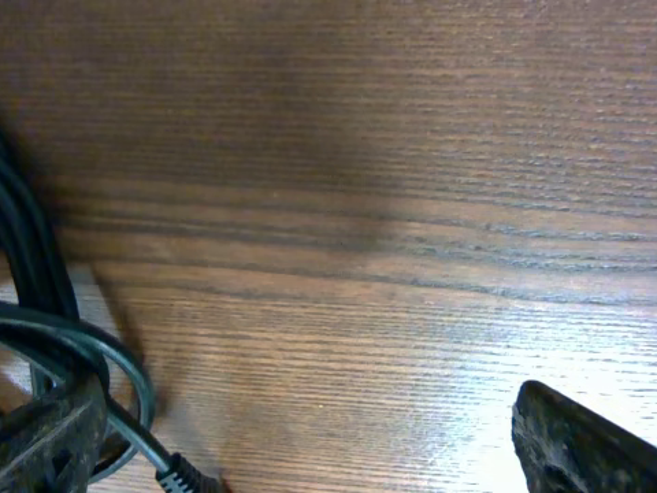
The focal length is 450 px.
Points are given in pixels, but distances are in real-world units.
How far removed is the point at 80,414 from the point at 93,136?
0.323 feet

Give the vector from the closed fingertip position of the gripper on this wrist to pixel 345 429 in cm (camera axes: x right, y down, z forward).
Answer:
(0.9, 3.0, 6.2)

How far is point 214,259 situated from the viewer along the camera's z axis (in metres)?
0.150

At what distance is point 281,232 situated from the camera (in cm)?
14.6

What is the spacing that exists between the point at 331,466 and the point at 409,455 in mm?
28

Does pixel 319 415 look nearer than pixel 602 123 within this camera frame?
No

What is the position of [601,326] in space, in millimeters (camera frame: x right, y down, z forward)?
(88, 26, 145)

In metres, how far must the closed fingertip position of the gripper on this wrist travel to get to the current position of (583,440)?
0.050

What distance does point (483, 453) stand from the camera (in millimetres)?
155

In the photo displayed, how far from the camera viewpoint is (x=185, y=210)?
147 mm

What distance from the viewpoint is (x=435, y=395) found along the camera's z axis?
0.500ft

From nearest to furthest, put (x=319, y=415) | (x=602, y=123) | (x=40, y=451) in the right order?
(x=40, y=451) → (x=602, y=123) → (x=319, y=415)

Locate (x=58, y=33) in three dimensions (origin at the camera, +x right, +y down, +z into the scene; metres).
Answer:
(-0.088, -0.069, 0.140)

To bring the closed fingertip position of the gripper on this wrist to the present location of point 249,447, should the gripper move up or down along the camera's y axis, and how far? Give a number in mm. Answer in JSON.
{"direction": "down", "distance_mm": 39}

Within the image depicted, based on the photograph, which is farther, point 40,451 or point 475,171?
point 475,171

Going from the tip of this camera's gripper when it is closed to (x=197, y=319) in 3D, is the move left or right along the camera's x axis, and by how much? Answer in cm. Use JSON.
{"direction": "left", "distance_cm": 4.2}

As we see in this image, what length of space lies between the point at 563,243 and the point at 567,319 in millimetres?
25

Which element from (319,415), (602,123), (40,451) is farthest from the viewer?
(319,415)

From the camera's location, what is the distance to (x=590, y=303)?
144 millimetres

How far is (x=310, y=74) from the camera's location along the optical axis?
137 millimetres

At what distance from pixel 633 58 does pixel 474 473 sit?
0.142 meters

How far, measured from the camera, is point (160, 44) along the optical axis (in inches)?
5.46

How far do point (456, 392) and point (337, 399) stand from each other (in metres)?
0.041

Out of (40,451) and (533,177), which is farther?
(533,177)

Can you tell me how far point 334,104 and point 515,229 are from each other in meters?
0.069

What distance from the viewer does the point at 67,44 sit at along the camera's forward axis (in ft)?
0.461

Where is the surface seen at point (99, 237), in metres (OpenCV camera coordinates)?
(-0.079, -0.003, 0.151)
